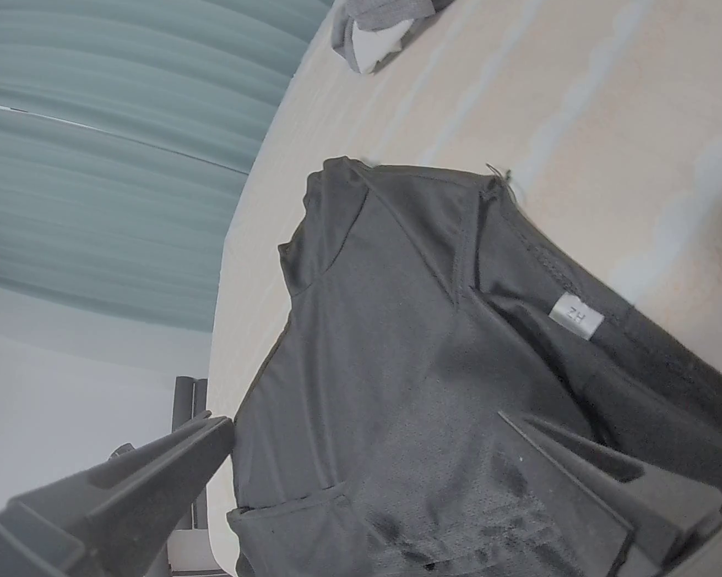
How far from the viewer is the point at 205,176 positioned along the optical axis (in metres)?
1.513

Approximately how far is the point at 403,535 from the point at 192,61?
1.743 metres

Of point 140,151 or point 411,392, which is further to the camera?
point 140,151

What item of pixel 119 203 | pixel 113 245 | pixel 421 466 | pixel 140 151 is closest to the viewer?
pixel 421 466

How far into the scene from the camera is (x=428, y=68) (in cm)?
21.4

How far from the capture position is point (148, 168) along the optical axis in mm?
1362

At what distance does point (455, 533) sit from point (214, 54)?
5.643ft

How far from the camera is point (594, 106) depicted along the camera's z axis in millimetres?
100

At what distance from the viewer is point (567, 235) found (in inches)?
4.35

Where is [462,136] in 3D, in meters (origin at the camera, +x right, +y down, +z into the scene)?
(0.069, -0.101, 0.171)

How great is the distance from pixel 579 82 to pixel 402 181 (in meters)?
0.128

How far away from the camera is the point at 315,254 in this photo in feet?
1.038

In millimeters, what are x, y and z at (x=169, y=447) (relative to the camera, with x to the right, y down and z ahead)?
(-51, 43, 62)

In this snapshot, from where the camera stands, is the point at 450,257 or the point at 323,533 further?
the point at 323,533

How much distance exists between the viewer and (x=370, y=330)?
0.210 m

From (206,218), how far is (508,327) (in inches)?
79.31

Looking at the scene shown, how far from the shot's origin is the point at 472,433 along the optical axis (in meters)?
0.118

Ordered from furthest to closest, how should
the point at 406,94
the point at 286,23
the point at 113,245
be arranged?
the point at 113,245 > the point at 286,23 > the point at 406,94

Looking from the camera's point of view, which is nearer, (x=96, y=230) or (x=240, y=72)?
(x=240, y=72)

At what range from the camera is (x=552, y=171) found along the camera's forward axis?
119 millimetres

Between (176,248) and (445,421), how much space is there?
223.9cm

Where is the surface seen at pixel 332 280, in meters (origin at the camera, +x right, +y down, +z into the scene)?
(-0.027, -0.007, 0.275)

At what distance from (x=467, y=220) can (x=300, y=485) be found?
274mm
